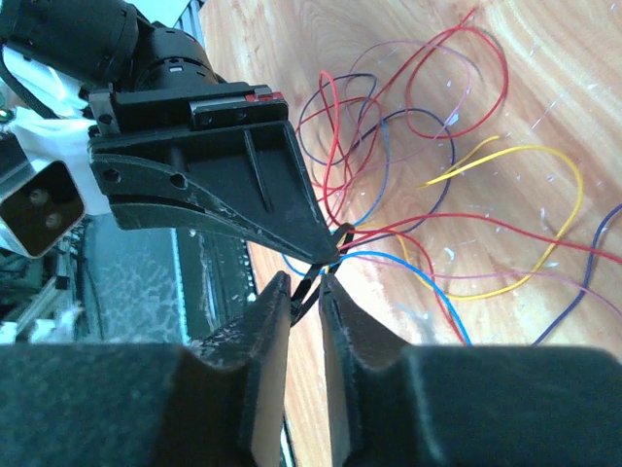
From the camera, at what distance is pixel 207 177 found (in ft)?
0.624

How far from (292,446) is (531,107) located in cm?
30.0

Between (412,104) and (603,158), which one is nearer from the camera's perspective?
(603,158)

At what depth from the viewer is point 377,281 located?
0.919ft

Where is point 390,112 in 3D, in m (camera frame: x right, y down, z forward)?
(0.067, -0.097, 0.308)

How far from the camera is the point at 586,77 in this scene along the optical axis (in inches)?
8.58

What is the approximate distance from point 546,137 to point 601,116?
27 mm

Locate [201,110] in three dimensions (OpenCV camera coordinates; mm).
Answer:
(-52, -59, 186)

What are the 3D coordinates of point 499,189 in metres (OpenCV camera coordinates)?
(0.120, -0.026, 0.237)

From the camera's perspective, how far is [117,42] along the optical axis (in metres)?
0.218

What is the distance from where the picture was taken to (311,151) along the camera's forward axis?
0.360 metres

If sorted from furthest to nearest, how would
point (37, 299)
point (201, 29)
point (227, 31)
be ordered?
point (37, 299) → point (201, 29) → point (227, 31)

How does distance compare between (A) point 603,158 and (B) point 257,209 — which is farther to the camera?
(A) point 603,158

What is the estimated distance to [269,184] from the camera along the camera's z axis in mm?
192

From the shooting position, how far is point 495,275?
227 millimetres

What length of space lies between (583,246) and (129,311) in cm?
54.0

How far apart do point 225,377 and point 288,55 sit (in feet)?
1.414

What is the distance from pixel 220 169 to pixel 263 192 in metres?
0.028

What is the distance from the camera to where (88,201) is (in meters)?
0.216

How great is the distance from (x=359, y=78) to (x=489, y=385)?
0.343 m

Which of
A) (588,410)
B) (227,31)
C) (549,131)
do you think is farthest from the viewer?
(227,31)

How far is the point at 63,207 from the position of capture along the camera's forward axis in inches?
7.98

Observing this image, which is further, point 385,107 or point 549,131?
point 385,107
